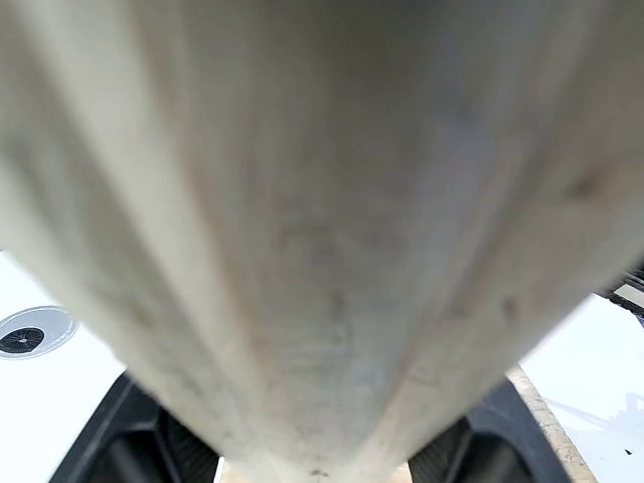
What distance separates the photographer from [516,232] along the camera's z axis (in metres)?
0.05

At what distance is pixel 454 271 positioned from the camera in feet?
0.17

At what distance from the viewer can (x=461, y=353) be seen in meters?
0.06

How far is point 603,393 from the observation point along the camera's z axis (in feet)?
0.98

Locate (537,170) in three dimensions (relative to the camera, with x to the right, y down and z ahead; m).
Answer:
(0.040, -0.017, 0.057)

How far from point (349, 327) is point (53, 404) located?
0.784ft

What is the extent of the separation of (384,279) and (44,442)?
0.783 ft

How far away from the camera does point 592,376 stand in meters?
0.32

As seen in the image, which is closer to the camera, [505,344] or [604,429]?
[505,344]

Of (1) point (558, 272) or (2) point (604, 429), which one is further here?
(2) point (604, 429)

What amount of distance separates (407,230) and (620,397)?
0.39 meters

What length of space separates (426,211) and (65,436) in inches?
9.69

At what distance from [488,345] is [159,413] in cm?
6.5

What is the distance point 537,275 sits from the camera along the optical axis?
0.06 metres

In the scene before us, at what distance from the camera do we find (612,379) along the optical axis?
12.52 inches

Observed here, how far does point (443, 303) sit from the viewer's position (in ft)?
0.20

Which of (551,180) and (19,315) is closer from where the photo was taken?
(551,180)

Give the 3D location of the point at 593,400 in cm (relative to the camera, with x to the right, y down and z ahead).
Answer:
(26.0, 13.2, 29.1)

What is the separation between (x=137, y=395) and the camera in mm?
63

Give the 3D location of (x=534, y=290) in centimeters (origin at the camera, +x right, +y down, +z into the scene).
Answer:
(3.9, 0.5, 5.6)

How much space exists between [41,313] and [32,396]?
84mm
